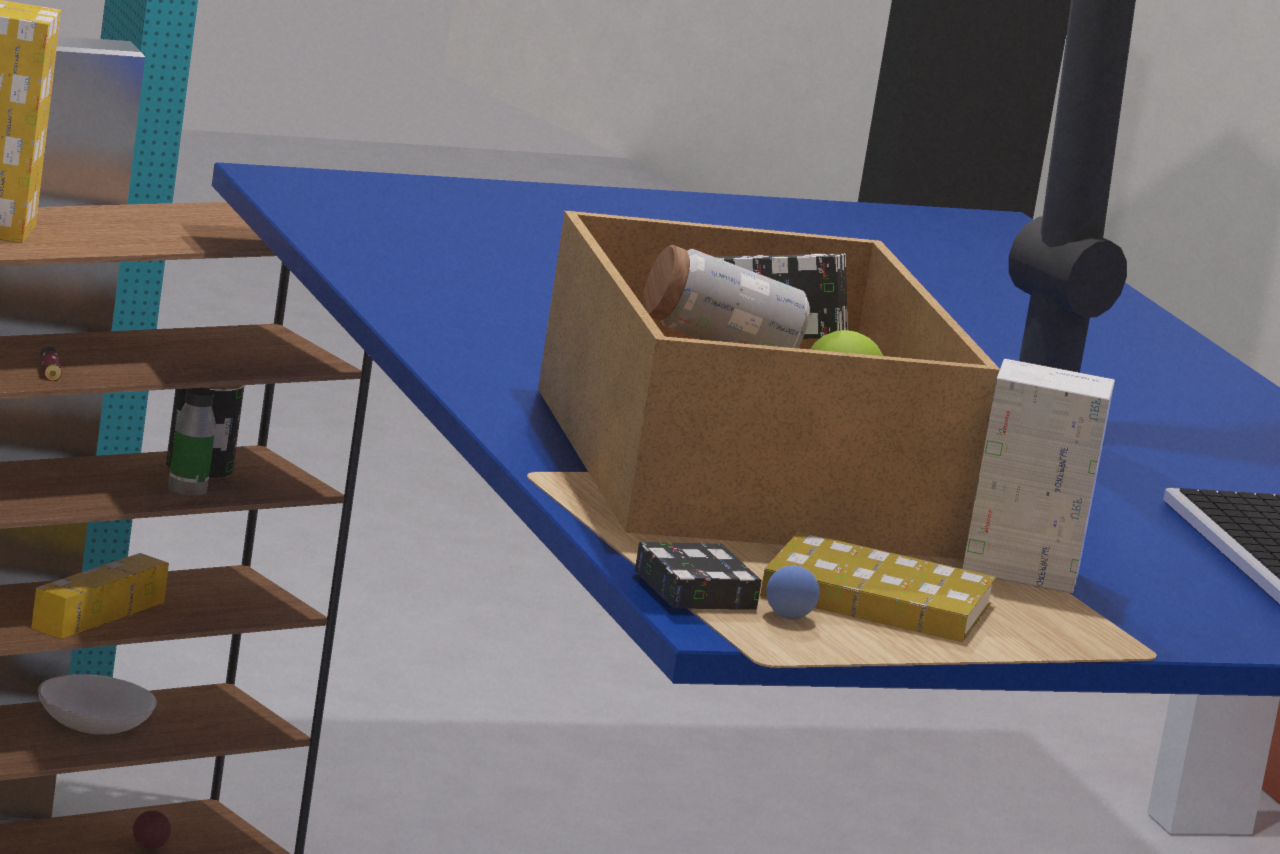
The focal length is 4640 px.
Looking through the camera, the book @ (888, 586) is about 3.8 meters away.
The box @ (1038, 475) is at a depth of 3.9 meters.
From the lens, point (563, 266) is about 4.2 meters away.
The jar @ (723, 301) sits 4.0 meters from the camera.
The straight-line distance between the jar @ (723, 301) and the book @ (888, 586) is 0.4 meters.
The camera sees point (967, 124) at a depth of 6.3 meters.
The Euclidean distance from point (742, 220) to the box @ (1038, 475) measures 1.2 meters.
